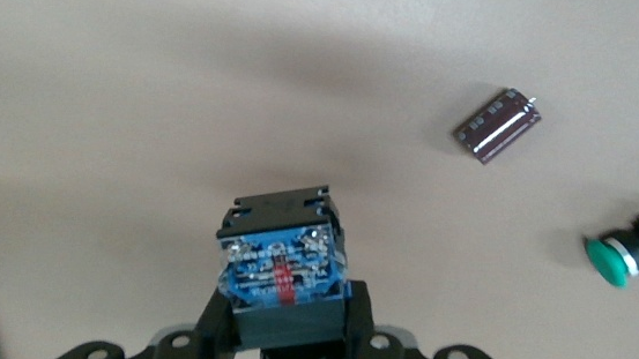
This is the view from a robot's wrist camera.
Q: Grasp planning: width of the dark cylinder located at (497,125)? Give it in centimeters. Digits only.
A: 3.1
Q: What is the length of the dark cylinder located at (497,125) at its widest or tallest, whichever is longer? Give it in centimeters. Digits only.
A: 5.5
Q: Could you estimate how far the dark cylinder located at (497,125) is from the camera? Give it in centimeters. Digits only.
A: 30.7
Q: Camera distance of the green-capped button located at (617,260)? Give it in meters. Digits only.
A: 0.329
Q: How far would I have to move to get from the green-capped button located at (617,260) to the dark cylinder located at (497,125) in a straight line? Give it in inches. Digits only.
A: 5.6
